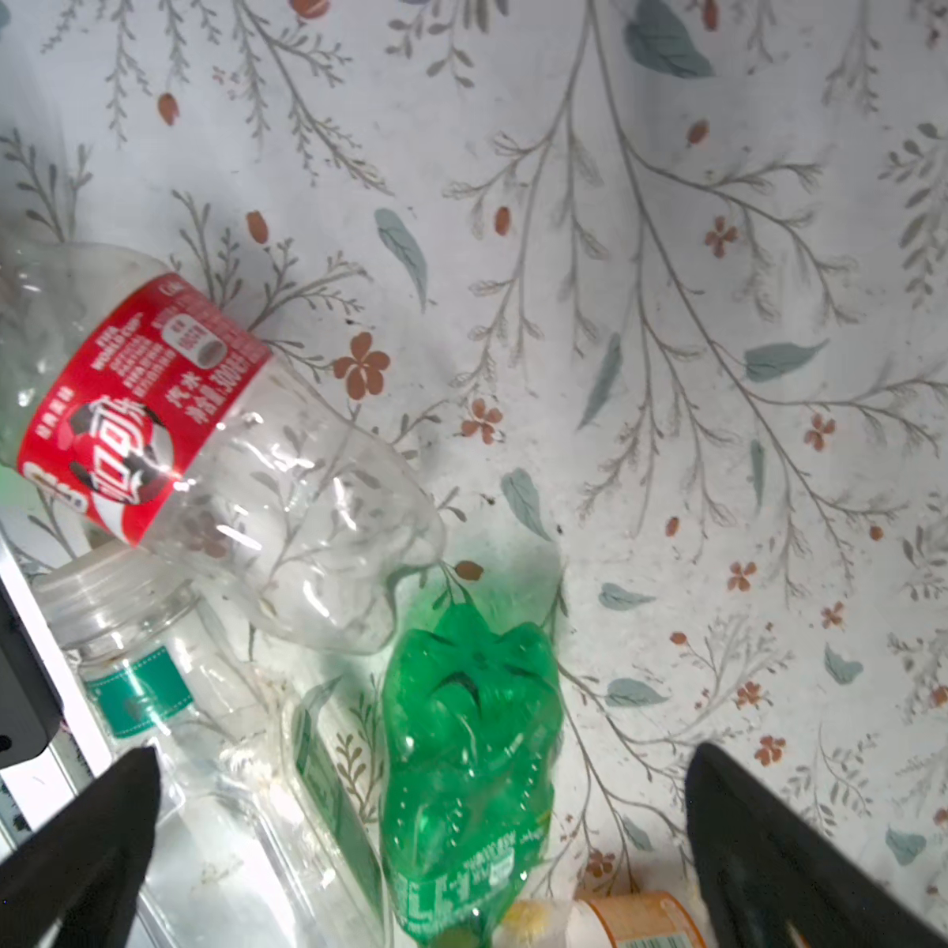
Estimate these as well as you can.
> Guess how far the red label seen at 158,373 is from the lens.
11.6 centimeters
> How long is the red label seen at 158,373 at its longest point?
5.4 centimeters
